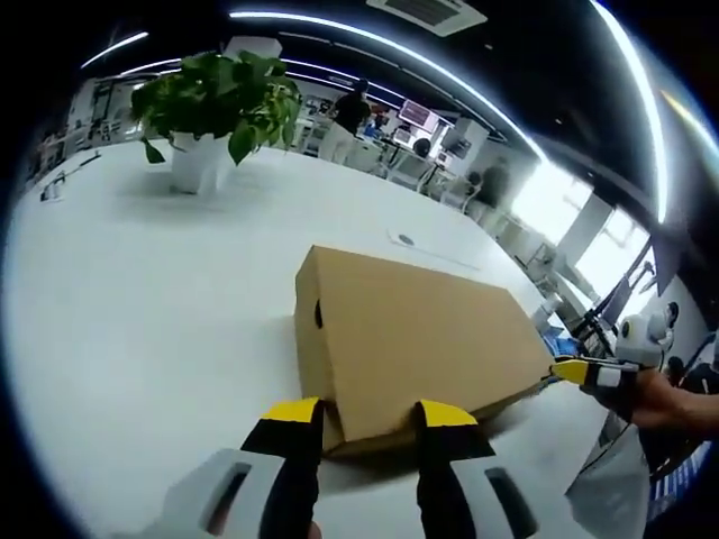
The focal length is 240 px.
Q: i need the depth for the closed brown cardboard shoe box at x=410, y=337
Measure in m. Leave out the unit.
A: 0.15
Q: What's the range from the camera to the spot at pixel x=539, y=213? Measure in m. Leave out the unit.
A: 3.78
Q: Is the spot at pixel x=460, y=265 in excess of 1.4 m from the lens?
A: no
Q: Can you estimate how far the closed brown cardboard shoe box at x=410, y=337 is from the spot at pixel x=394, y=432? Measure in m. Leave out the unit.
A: 0.06
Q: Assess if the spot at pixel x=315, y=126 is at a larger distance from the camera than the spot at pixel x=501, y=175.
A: no
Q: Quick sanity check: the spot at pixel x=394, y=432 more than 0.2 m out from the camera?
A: no
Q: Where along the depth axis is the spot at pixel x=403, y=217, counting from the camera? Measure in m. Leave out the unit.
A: 0.65
